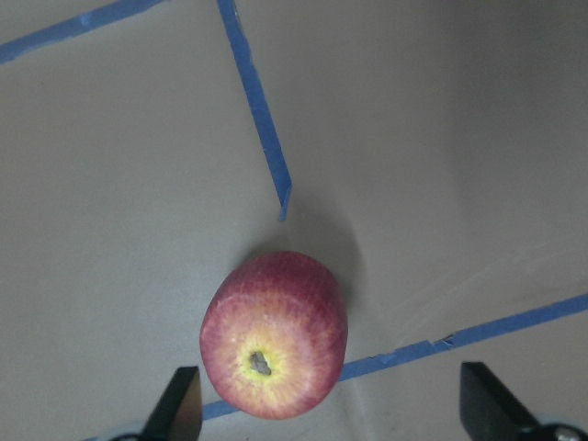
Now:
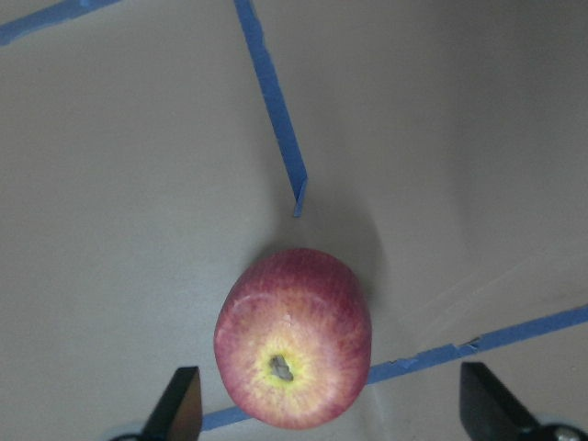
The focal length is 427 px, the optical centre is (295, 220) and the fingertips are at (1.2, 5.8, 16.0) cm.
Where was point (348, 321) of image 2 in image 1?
[321, 320]
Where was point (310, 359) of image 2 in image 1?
[286, 355]
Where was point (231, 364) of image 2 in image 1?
[214, 359]
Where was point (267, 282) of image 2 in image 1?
[248, 284]
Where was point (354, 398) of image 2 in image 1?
[327, 391]
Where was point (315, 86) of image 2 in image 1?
[299, 99]
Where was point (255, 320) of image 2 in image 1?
[236, 319]
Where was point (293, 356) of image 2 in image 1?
[271, 352]
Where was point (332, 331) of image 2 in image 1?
[305, 330]
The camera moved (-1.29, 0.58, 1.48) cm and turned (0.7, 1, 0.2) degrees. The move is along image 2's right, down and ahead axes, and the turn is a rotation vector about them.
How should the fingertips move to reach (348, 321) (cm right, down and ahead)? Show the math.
Same point in image 1: (321, 320)
Lens distortion: small
With the camera's turn undone = (321, 320) rotated by (-0.7, -1, -0.2) degrees = (314, 325)
Shift in x = 314 − 348 = -34 px
Pixels from centre = 314 − 295 = 19 px
Depth = (focal length × move right − pixels from centre × move ahead) / shift = (427 × (-1.29) − 19 × 1.48) / (-34) = (-550.83 − 28.12) / (-34) = -578.95 / (-34) = 17.0 cm
Right of the camera = (x − centre x) × depth / focal length = (348 − 295) × 17.0 / 427 = 2.1 cm
Down from the camera = (y − centre y) × depth / focal length = (321 − 220) × 17.0 / 427 = 4.0 cm
Offset = (right, down, depth) − fingertips = (2.1, 4.0, 17.0) − (1.2, 5.8, 16.0) = (0.9, -1.8, 1.0) cm
Between the fingers? maybe
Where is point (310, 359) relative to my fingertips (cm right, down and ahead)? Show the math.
Same point in image 1: (286, 355)
Lens distortion: small
With the camera's turn undone = (286, 355) rotated by (-0.7, -1, -0.2) degrees = (279, 361)
Shift in x = 279 − 310 = -31 px
Pixels from centre = 279 − 295 = -16 px
Depth = (focal length × move right − pixels from centre × move ahead) / shift = (427 × (-1.29) − (-16) × 1.48) / (-31) = (-550.83 − (-23.68)) / (-31) = -527.15 / (-31) = 17.0 cm
Right of the camera = (x − centre x) × depth / focal length = (310 − 295) × 17.0 / 427 = 0.6 cm
Down from the camera = (y − centre y) × depth / focal length = (359 − 220) × 17.0 / 427 = 5.5 cm
Offset = (right, down, depth) − fingertips = (0.6, 5.5, 17.0) − (1.2, 5.8, 16.0) = (-0.6, -0.3, 1.0) cm
Between the fingers? maybe
